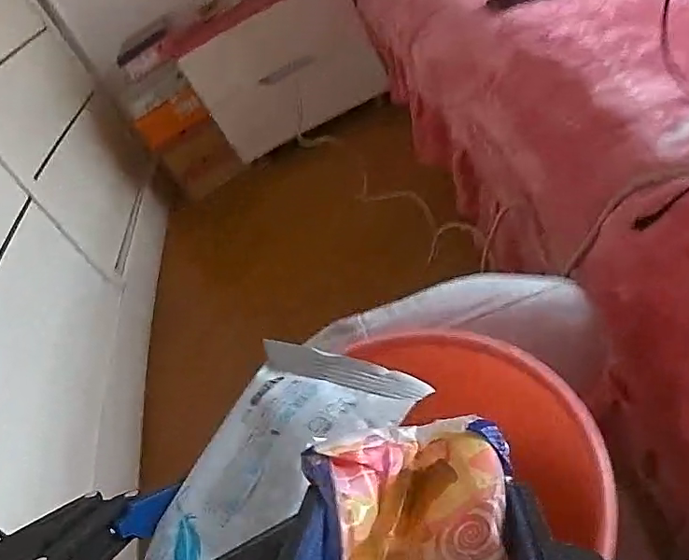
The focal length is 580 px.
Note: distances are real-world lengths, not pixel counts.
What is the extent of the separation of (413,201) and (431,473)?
45.73 inches

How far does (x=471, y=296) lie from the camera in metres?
0.355

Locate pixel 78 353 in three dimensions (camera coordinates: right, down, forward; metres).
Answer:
(-0.561, 0.135, 1.110)

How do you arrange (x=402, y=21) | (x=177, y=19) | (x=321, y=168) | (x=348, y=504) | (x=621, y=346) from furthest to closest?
1. (x=177, y=19)
2. (x=321, y=168)
3. (x=402, y=21)
4. (x=621, y=346)
5. (x=348, y=504)

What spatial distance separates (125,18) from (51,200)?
0.818 m

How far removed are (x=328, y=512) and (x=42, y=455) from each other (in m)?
0.967

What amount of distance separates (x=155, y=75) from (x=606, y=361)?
156.7 centimetres

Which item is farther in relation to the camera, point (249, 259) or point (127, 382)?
point (249, 259)

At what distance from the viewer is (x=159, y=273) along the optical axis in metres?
1.612

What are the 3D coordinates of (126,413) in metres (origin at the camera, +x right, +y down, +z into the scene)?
(-0.478, 0.271, 1.160)

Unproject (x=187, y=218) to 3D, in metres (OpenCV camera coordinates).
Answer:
(-0.496, -0.199, 1.762)

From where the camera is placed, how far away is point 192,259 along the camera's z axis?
5.121 ft

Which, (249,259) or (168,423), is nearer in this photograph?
(168,423)

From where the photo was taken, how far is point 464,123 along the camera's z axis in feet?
2.365

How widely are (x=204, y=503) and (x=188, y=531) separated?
0.013 meters

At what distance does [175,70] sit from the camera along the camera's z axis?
5.163 feet

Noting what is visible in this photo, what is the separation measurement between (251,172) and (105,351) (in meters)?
0.776

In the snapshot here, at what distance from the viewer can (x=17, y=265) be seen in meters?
1.049

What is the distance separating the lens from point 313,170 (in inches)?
61.86

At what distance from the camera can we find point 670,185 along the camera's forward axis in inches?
13.40

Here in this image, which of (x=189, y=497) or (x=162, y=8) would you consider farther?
(x=162, y=8)

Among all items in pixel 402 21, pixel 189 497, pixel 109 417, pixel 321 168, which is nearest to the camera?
pixel 189 497

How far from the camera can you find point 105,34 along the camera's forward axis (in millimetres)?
1732
